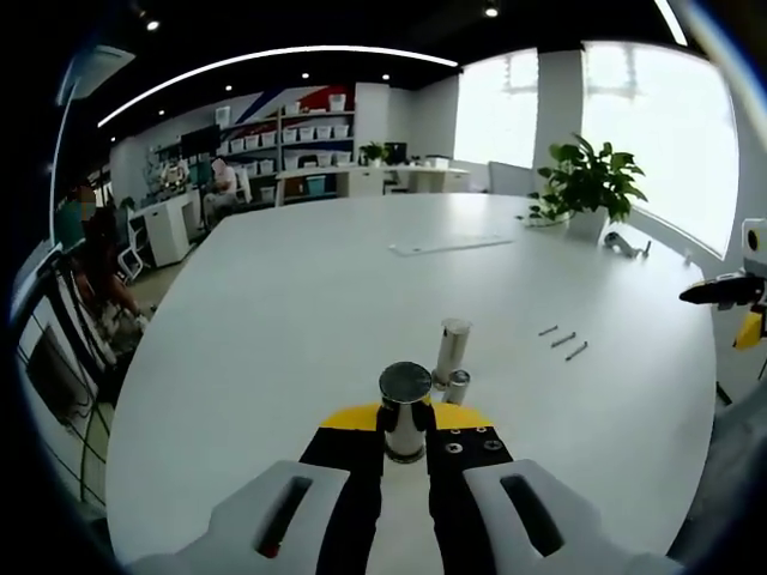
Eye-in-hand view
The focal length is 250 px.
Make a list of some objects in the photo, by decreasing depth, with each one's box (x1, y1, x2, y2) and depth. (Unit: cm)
white storage bin: [284, 156, 298, 170]; 404.4 cm
white storage bin: [333, 125, 349, 139]; 403.2 cm
white storage bin: [258, 159, 274, 175]; 386.6 cm
white storage bin: [300, 126, 315, 141]; 380.5 cm
white storage bin: [283, 128, 297, 144]; 372.4 cm
white storage bin: [328, 93, 346, 111]; 367.8 cm
white storage bin: [260, 131, 276, 147]; 361.2 cm
white storage bin: [230, 138, 244, 153]; 341.7 cm
green potted plant: [361, 141, 388, 168]; 284.0 cm
green potted plant: [529, 134, 647, 242]; 60.8 cm

